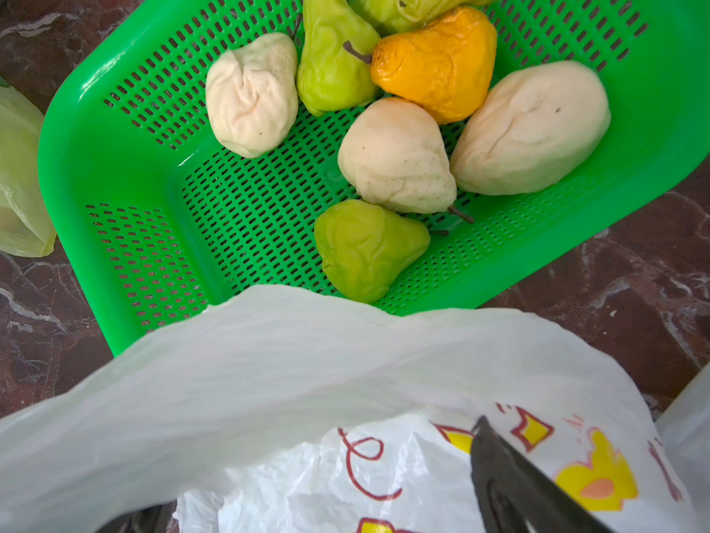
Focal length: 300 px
| the green perforated basket at (x=100, y=152) → the point at (x=226, y=81) length | 11.5 cm |
| depth of the green perforated basket at (x=100, y=152) | 21.8 cm |
| farther one between the point at (x=673, y=238) and the point at (x=226, y=81) | the point at (x=673, y=238) |
| dist the point at (x=402, y=83) to the point at (x=26, y=172) | 32.0 cm |
| distance the point at (x=673, y=238) to the point at (x=353, y=18) | 28.1 cm |
| Euclidean the point at (x=244, y=40)–the point at (x=123, y=249) | 18.0 cm |
| range to the point at (x=26, y=172) | 23.0 cm |
| lens-to-point at (x=353, y=18) distance | 20.9 cm |
